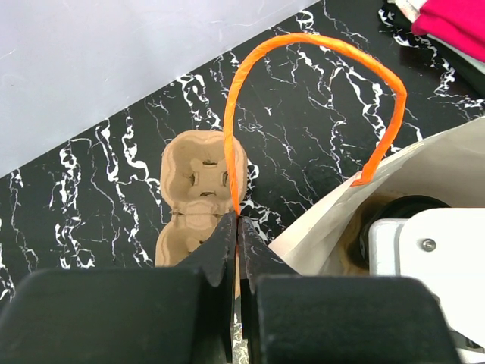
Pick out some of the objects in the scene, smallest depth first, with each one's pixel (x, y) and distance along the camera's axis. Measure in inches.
1. black round container: [405, 207], 10.7 in
2. black cloth: [474, 77], 16.0 in
3. brown cardboard cup holder: [195, 184], 16.0 in

